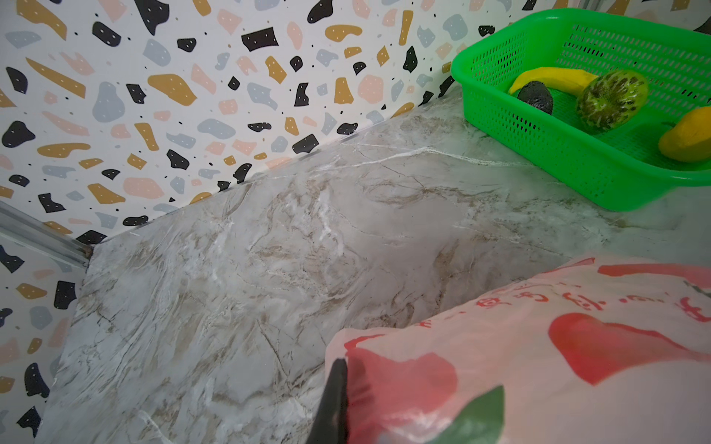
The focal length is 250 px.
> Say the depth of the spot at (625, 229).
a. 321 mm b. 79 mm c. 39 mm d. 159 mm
a
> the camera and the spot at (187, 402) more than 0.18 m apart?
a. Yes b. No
a
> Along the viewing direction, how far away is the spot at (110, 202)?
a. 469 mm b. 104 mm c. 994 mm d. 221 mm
a
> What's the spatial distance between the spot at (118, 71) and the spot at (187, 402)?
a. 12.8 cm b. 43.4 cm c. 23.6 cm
b
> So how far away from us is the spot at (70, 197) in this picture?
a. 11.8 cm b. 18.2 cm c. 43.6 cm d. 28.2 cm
c
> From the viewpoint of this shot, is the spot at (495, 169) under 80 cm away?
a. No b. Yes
b
